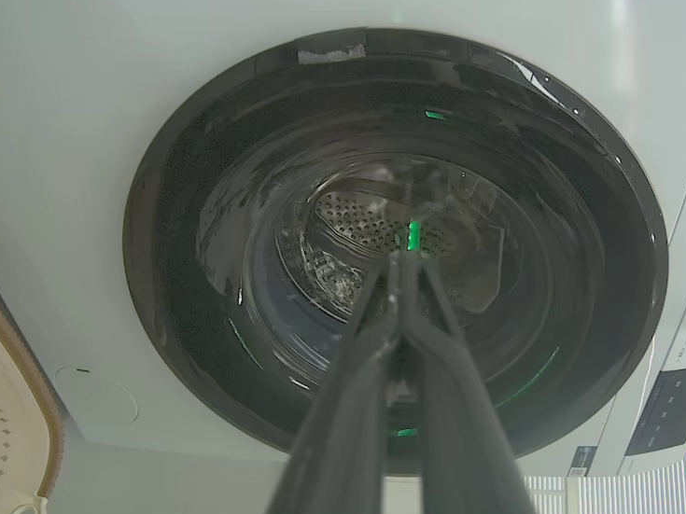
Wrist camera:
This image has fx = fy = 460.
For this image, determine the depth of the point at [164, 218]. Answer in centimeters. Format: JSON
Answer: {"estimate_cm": 42.7}
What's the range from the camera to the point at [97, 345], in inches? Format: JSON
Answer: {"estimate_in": 22.9}
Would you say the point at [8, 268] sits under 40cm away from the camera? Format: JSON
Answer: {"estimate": false}
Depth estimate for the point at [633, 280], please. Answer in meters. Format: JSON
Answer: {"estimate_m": 0.374}
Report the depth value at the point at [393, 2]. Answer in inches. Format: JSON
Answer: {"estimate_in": 12.7}
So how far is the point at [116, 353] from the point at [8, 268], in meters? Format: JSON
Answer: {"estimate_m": 0.146}
